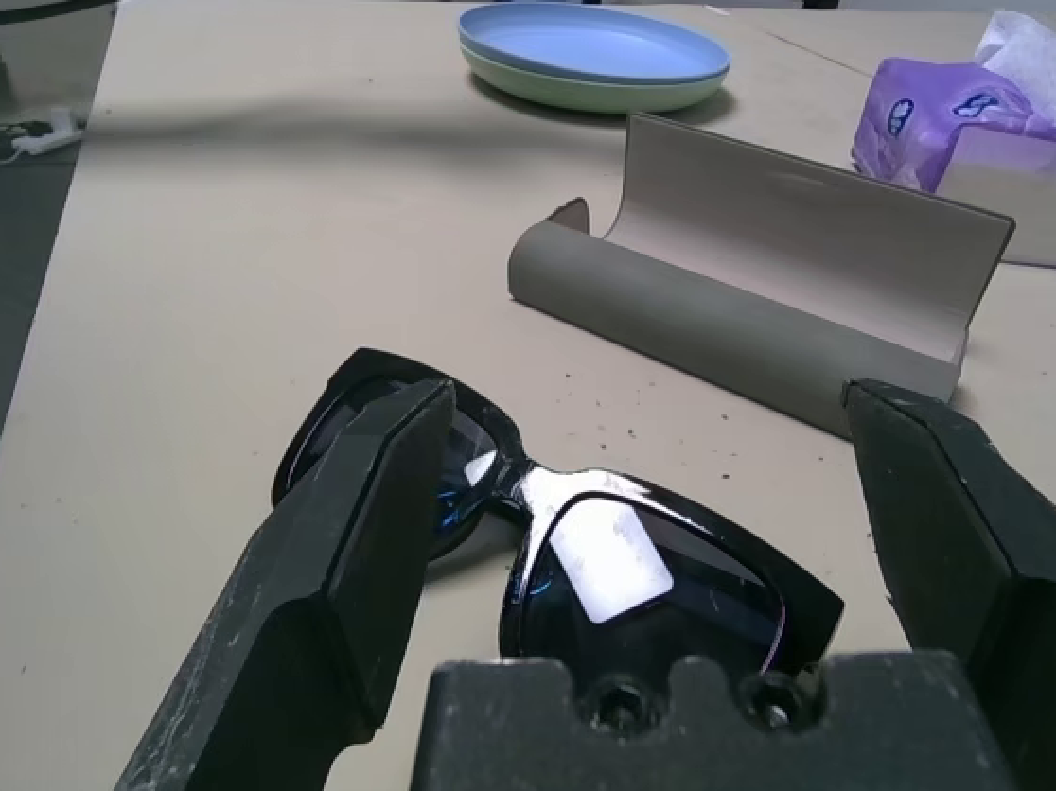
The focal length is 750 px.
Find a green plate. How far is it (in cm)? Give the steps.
Location: (585, 89)
Endpoints: (475, 74), (706, 97)
Span in pixels = √((706 - 475)² + (97 - 74)²) = 232 px
Real span ≈ 15.0 cm
Distance from the camera = focal length · real span / span in pixels = 750 · 15.0 / 232 = 48.5 cm
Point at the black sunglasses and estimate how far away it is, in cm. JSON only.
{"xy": [600, 545], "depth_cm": 15.9}
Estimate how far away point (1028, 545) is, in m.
0.079
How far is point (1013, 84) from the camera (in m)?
0.358
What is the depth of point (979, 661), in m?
0.081
